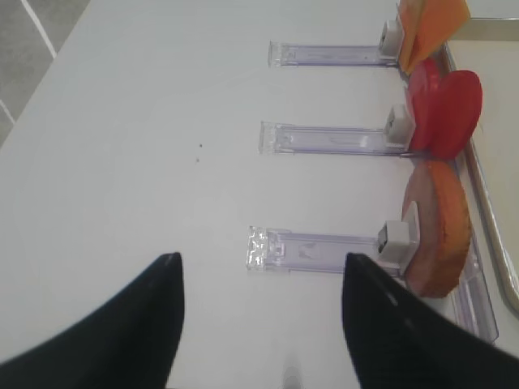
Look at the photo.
the cheese near 431,24 side-to-side offset from the gripper axis ... Right by 18.5 centimetres.
left/right shift for the tomato slices near 444,113 ... Right by 15.4 centimetres.
the cheese near 431,24 vertical alignment error from the gripper axis, hand camera ... Up by 6.5 centimetres.
forward distance from fingertips along the gripper's axis to the tomato slices near 444,113 ... 22.4 centimetres.
TCP to the cheese near 431,24 along tool axis ... 35.3 centimetres.
